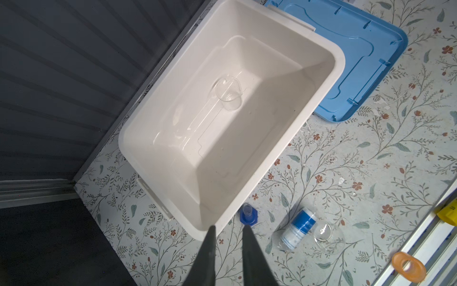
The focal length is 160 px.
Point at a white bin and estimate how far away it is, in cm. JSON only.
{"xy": [200, 151], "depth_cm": 42.6}
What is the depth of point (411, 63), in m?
0.351
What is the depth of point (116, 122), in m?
0.523
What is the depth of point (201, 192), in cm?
32.4
